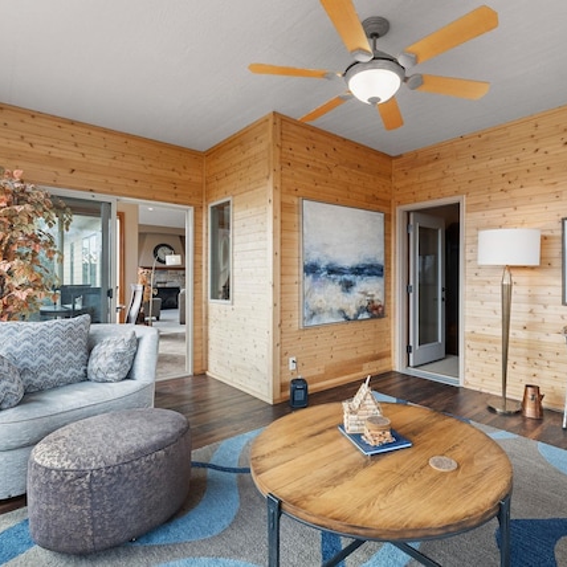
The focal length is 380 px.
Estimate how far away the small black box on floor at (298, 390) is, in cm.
360.0
